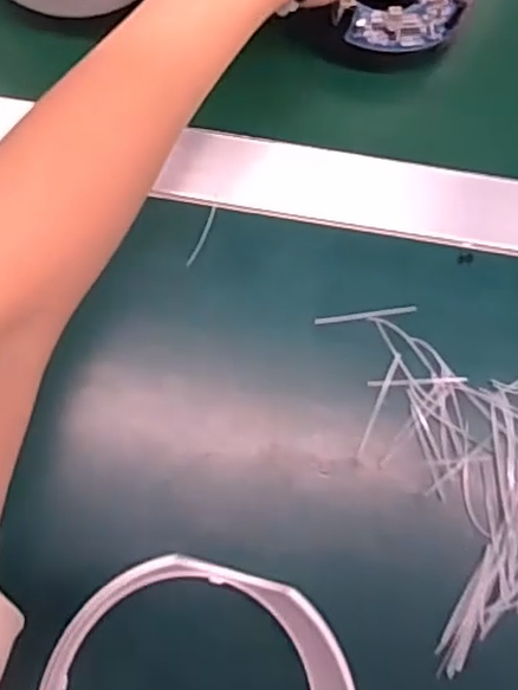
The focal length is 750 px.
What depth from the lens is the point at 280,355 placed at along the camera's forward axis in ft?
1.191

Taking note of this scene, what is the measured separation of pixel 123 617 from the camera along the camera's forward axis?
34.1 cm

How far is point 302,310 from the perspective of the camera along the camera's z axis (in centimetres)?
36.9

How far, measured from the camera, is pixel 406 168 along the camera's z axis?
1.464ft

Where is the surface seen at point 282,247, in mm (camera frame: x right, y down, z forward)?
(10, -49, 373)

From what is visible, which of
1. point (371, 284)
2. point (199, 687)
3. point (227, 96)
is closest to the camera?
point (199, 687)

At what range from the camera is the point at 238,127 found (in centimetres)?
43.2

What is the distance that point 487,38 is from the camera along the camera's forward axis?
0.877m

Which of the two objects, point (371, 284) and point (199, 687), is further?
point (371, 284)

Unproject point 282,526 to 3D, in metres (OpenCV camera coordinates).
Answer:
(0.008, 0.077, 0.346)

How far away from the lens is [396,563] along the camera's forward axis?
0.354m

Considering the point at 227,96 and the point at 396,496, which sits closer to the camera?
the point at 396,496

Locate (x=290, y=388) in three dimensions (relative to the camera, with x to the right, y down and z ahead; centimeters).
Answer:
(1.3, 1.9, 36.2)

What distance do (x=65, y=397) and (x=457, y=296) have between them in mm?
194

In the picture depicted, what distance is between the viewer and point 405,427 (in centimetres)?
36.6

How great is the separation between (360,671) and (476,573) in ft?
0.218

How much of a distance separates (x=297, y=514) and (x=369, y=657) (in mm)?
63

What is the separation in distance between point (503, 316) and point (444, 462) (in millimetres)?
77

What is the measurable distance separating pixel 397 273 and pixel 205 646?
7.55 inches

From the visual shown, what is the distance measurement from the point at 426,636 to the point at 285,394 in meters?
0.115

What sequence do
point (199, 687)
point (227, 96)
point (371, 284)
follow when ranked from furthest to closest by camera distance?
point (227, 96), point (371, 284), point (199, 687)

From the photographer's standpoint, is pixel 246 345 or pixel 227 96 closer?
pixel 246 345

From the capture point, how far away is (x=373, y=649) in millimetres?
344
